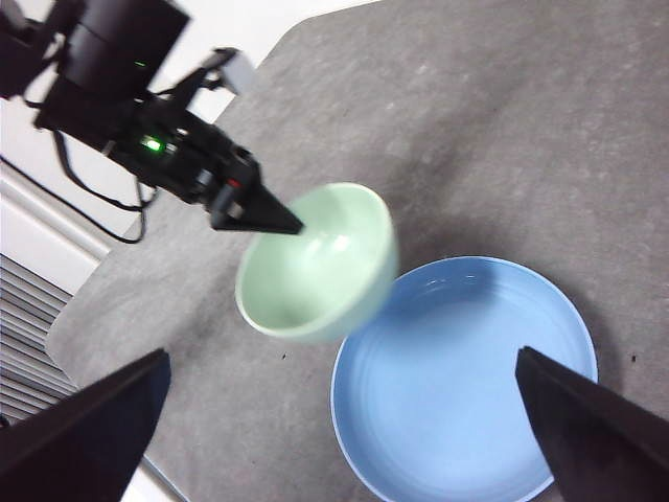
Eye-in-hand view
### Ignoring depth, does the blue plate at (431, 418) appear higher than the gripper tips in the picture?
no

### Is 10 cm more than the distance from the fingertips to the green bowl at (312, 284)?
no

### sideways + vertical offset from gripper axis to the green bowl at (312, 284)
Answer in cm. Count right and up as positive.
(-2.9, -11.3)

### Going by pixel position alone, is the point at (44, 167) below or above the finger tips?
above

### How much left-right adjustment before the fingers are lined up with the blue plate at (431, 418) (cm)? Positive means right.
6.5

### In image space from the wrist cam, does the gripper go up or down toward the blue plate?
down

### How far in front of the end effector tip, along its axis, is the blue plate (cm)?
18.0

